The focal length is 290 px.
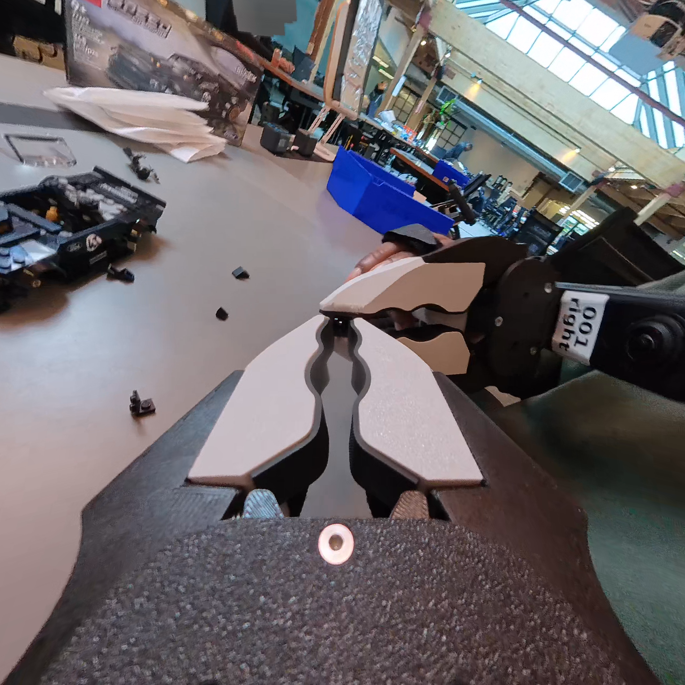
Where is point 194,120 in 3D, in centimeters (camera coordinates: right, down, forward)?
(-22.2, -33.3, 43.6)

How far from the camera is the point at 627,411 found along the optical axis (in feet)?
0.623

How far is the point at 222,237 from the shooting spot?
0.338 metres

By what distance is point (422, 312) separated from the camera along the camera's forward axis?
180 millimetres

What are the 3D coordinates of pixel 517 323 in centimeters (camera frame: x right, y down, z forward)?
(10.6, -1.2, 17.6)

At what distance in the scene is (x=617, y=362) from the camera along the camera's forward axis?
0.476 ft

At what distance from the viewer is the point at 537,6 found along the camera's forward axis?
440.2cm

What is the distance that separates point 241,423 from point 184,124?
54.5 centimetres

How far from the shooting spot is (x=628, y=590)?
0.127 m

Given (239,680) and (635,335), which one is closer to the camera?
(239,680)

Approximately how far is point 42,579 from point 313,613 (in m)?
0.140

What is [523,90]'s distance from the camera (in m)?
5.025

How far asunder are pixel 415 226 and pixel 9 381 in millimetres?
235

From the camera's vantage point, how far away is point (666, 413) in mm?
171

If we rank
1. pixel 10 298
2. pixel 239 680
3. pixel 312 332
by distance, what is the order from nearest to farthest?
pixel 239 680, pixel 312 332, pixel 10 298

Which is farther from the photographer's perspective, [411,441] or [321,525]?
[411,441]

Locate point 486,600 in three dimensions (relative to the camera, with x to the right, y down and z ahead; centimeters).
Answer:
(2.1, 3.8, 4.3)

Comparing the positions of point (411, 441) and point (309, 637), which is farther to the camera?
point (411, 441)

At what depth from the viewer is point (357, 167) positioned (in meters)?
0.644

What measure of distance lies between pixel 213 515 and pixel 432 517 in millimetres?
44

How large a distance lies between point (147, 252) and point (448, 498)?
1.002 feet

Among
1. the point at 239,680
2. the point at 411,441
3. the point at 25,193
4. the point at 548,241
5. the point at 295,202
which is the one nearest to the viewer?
the point at 239,680

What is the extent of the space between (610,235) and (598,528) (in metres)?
0.794
